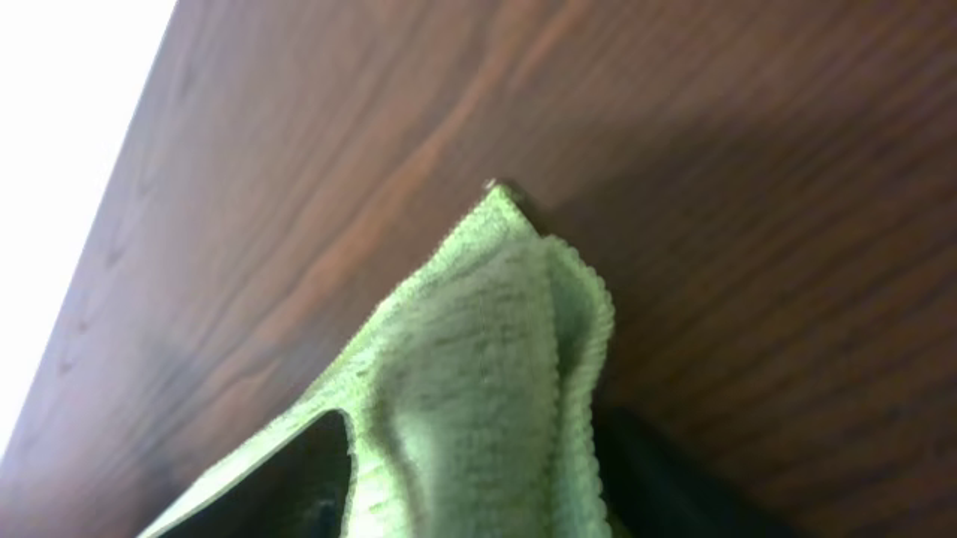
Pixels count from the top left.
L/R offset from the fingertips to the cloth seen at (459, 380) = Left by 0.2 centimetres.
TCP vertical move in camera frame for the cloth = Up.
